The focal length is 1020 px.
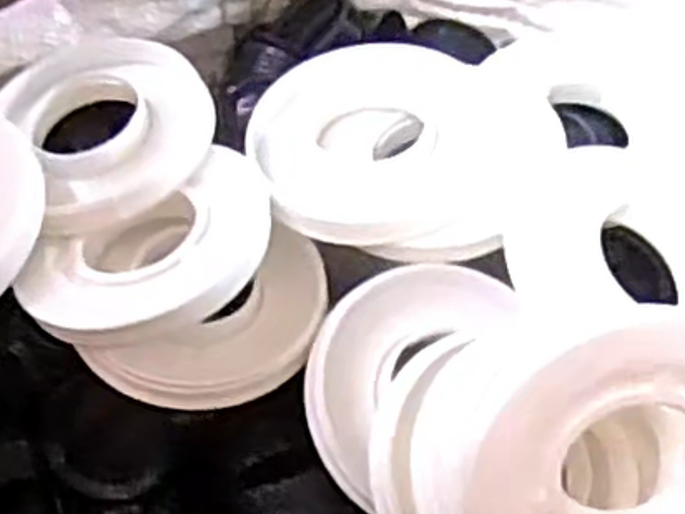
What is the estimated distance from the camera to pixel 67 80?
1.808ft

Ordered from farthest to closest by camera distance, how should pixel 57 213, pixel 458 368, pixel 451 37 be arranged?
pixel 451 37 > pixel 57 213 > pixel 458 368

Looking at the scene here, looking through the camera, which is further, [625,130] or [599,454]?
[625,130]

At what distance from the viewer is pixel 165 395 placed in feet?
1.569

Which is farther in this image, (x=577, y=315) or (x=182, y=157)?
(x=182, y=157)

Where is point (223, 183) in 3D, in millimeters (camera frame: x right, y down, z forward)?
(-59, -36, 501)

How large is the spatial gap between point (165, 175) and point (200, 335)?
0.087 m

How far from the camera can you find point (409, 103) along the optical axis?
56.5cm

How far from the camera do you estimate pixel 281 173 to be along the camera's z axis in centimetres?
51.9

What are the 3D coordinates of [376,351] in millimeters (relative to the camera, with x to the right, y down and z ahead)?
(16, 44, 481)

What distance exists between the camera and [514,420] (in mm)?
390

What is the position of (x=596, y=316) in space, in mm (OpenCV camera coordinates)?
(110, 26, 458)

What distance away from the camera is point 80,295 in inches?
19.04

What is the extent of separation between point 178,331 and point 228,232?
53mm

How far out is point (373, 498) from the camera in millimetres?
450

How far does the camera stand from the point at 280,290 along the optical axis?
51.3 centimetres

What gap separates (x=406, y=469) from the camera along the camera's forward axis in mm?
439

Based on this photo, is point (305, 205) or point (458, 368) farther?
point (305, 205)

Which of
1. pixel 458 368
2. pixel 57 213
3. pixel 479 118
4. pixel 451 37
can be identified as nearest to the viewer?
pixel 458 368

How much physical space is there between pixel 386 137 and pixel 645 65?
168 millimetres

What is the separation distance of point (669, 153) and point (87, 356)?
0.328 m

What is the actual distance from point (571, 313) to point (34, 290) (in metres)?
0.249

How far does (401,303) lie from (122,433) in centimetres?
15.4
